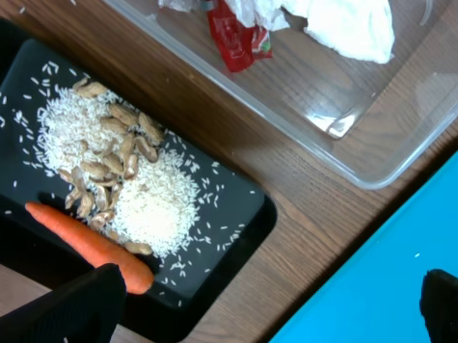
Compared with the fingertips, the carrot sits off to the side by 16.7 centimeters to the left.
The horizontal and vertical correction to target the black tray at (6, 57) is 22.0 centimeters to the left and 4.3 centimeters up.
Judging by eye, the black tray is 25.5 centimeters from the camera.
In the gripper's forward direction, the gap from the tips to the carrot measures 15.9 centimeters.
